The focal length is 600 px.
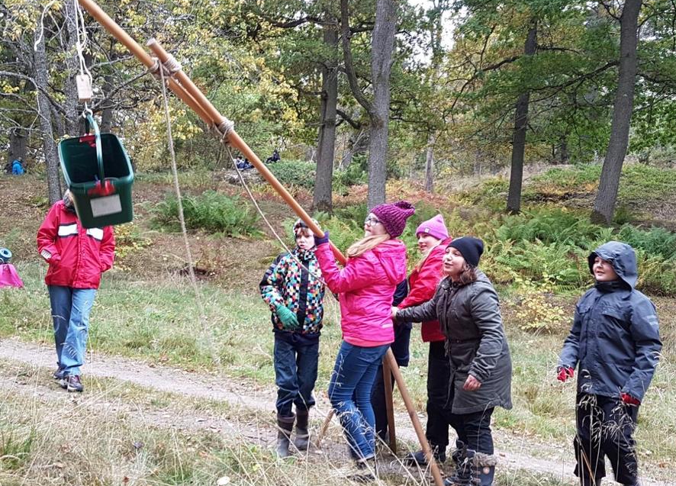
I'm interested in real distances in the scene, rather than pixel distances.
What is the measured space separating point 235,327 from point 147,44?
22.2 ft

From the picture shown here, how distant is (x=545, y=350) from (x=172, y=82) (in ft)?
25.9

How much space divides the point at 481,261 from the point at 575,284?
2053 mm

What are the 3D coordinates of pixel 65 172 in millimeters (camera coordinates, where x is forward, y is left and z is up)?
(3006, 1381, 359)

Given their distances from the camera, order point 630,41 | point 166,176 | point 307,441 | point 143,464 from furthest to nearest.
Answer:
point 166,176 > point 630,41 > point 307,441 > point 143,464

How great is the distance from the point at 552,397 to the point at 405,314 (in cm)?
346

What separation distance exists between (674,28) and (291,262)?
47.3 ft

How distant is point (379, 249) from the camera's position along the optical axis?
4.27m

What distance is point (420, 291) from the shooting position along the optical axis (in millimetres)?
4885

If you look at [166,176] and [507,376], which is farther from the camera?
[166,176]

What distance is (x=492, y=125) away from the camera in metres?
17.5

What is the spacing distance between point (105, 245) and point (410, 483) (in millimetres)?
3804

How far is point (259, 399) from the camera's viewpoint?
652 centimetres

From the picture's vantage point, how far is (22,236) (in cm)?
1484

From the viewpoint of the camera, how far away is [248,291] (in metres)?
12.5

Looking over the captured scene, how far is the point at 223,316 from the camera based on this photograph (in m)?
9.95

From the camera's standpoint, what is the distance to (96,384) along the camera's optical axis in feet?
19.7

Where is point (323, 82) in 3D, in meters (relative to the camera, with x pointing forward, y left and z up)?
(16.78, 0.40, 4.44)

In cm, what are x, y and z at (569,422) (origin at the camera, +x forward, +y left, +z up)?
(654, -250, -194)

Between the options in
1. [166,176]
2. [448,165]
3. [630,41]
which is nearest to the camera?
[630,41]

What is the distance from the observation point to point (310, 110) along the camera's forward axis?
18223 millimetres

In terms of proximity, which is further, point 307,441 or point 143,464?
point 307,441
